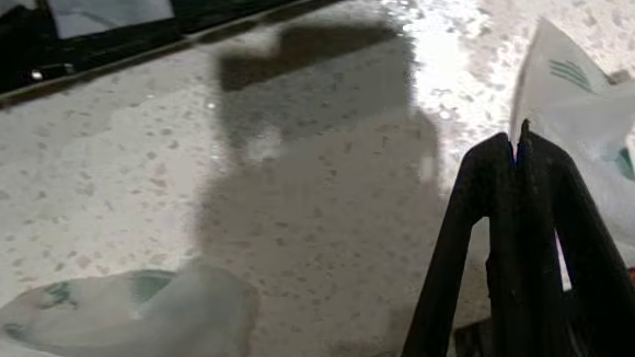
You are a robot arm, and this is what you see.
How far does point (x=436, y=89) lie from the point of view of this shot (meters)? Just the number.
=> 0.271
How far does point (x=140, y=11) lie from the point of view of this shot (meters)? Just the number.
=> 0.270
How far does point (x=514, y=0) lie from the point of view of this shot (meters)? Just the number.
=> 0.266
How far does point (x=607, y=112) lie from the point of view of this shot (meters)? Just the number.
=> 0.257
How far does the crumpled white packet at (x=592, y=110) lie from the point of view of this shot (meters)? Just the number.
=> 0.256
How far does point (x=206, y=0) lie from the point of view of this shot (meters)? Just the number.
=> 0.268
